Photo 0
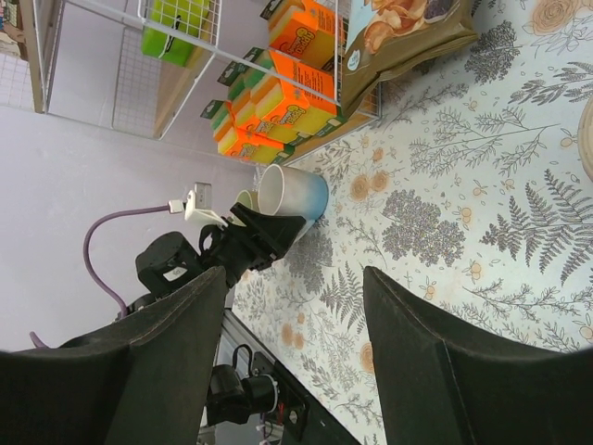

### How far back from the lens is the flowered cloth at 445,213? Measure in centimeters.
Around 40.9 cm

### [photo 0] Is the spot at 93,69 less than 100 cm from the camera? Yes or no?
Yes

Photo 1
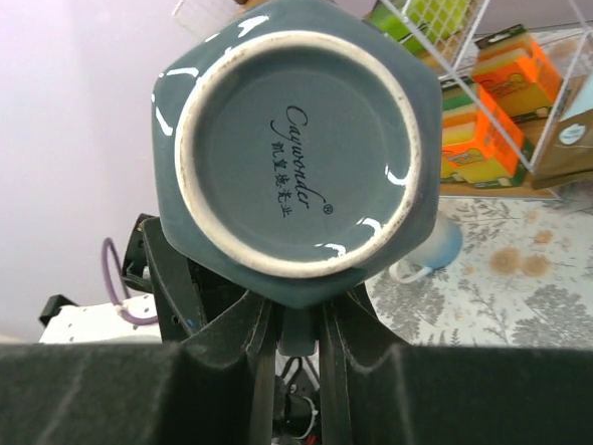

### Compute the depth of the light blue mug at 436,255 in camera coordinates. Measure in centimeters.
Around 56.4 cm

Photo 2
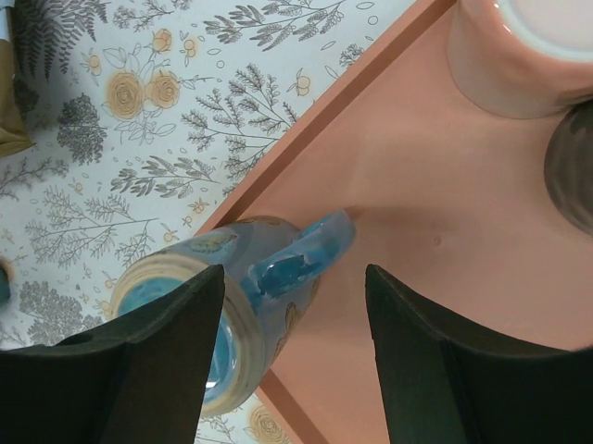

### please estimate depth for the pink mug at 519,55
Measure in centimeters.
Around 13.2 cm

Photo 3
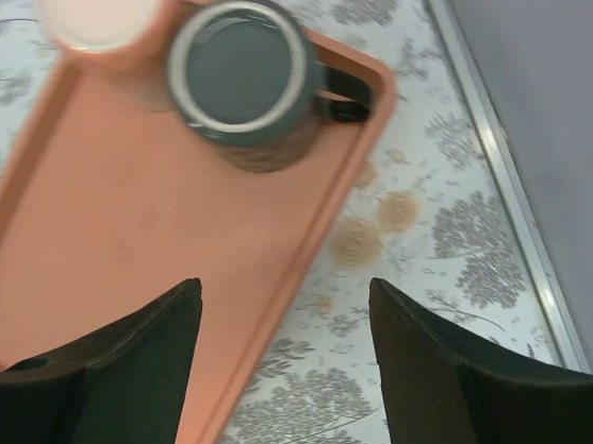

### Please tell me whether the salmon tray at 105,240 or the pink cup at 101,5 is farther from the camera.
The salmon tray

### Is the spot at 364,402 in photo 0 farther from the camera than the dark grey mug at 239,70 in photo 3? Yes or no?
Yes

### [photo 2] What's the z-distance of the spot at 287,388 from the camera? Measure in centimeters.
Around 28.3 cm

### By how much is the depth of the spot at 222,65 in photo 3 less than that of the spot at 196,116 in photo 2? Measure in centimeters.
6.8 cm

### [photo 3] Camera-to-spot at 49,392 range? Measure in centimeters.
Around 5.5 cm

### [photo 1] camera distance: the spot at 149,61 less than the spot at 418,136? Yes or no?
No

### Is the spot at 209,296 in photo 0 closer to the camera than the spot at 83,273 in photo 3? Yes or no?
Yes

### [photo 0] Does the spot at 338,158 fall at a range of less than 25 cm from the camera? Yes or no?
No

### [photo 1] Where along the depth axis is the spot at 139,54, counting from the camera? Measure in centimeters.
Around 67.9 cm

